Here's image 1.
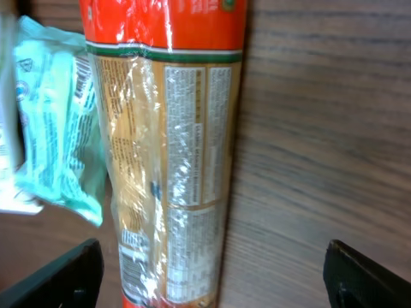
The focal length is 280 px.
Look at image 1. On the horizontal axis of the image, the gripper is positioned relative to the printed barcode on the right.
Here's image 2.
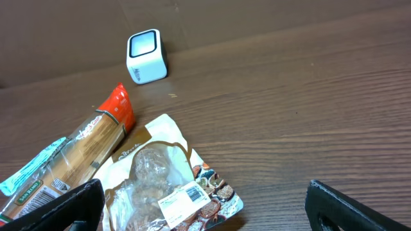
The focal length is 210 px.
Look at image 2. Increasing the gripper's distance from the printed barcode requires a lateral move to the right.
